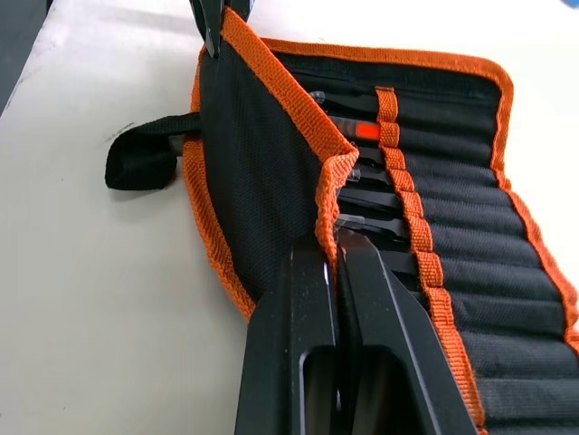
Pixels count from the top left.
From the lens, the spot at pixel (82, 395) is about nine centimetres away.
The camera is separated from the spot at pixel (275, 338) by six centimetres.
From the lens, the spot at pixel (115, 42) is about seventeen centimetres away.
